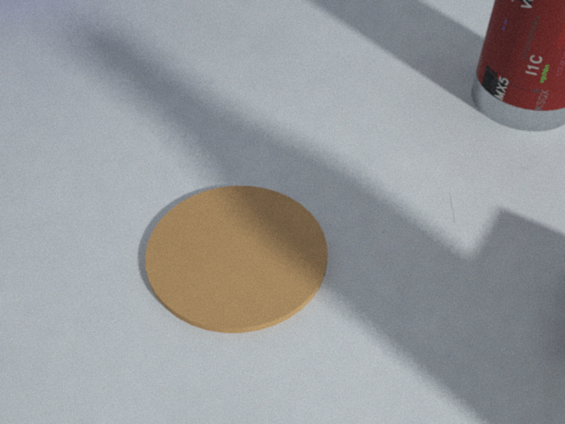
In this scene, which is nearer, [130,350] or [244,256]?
[130,350]

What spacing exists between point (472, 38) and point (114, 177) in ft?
0.82

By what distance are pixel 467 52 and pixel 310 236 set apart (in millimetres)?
191

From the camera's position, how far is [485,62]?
0.37m

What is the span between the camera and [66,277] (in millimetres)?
306

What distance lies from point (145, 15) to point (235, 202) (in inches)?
7.60

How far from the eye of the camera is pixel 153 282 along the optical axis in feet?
0.98

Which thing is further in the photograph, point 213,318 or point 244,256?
point 244,256

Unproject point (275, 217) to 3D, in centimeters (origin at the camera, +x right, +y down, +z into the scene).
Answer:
(-0.4, 0.3, 32.6)

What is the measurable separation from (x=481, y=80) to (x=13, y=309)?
275 mm

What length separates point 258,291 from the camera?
0.970ft

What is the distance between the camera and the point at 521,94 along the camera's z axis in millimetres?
360

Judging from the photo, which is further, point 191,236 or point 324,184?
point 324,184

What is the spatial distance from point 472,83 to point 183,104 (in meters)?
0.17

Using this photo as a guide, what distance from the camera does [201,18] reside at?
0.45 m

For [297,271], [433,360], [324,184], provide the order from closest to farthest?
[433,360] → [297,271] → [324,184]

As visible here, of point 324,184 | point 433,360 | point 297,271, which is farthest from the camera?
point 324,184

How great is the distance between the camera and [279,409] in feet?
0.86

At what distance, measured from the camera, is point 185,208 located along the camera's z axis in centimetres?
32.9

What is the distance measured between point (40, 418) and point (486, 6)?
38.8 cm

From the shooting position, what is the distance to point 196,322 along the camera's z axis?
0.28 metres

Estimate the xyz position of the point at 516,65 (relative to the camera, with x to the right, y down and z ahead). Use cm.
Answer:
(12.4, -7.8, 35.1)

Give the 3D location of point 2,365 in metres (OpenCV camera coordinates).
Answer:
(-0.116, 0.064, 0.275)
